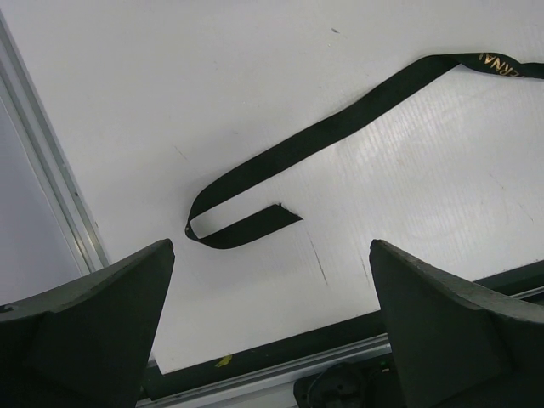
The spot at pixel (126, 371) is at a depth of 0.104 m.
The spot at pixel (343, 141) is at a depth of 0.314 m.
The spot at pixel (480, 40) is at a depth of 0.290 m.
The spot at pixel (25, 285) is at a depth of 0.340 m.
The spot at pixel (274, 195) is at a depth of 0.328 m.
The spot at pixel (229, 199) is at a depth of 0.332 m.
